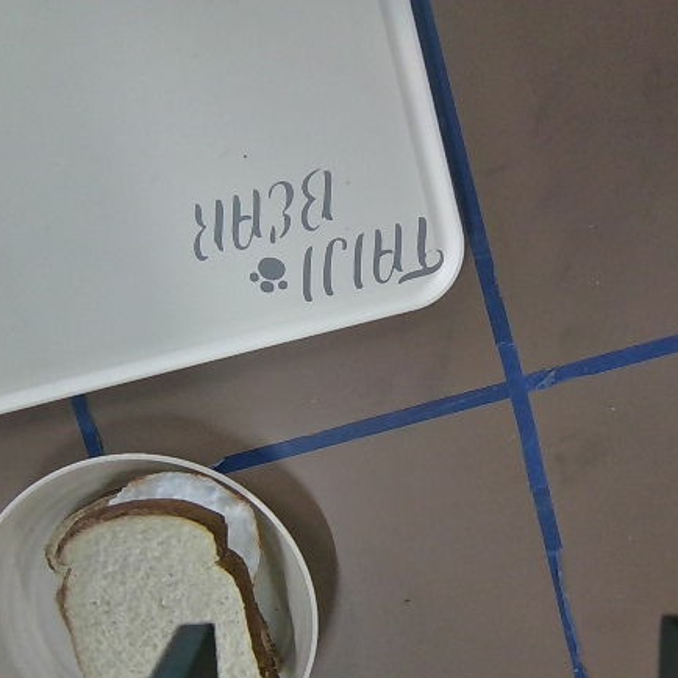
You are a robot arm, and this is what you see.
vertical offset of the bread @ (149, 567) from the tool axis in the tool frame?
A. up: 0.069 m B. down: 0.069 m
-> B
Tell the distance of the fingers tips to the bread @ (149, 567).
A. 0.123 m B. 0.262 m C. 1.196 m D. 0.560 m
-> B
